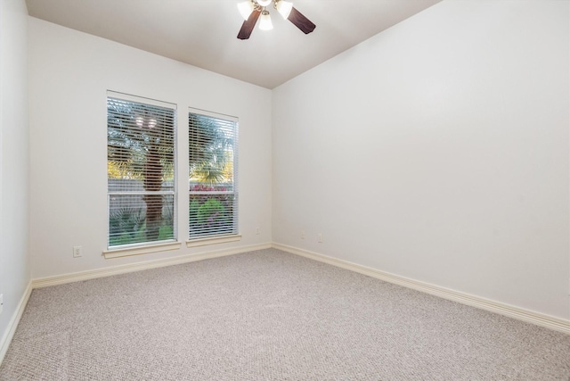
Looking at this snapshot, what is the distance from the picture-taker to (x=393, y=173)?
118 inches

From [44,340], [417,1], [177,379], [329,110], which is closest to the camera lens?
[177,379]

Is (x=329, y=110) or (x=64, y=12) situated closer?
(x=64, y=12)

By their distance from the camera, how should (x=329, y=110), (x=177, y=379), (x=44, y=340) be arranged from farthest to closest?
(x=329, y=110)
(x=44, y=340)
(x=177, y=379)

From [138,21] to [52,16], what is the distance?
2.74 feet

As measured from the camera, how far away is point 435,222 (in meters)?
2.64

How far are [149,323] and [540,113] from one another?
11.0ft

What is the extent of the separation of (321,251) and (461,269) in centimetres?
176

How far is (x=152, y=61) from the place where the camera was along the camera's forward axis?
3.53m

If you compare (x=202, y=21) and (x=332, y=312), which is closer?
(x=332, y=312)

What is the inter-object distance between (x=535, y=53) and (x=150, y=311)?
3.66 m

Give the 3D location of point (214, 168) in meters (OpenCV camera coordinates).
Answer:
(-1.09, -0.34, 4.15)

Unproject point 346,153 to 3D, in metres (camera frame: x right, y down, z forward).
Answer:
(0.79, -0.47, 3.50)

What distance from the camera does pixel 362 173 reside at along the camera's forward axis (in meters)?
3.30

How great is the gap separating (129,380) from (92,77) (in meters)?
3.18

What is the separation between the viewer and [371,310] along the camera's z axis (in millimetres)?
2270

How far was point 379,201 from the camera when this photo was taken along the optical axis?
10.2 feet

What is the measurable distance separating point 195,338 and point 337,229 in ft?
7.45

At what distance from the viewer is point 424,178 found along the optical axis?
8.91ft

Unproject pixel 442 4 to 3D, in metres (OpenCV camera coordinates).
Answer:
(1.49, -1.75, 2.55)

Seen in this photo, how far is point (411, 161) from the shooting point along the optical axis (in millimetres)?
2824

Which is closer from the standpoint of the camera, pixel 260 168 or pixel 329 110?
pixel 329 110

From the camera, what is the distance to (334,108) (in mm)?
3641
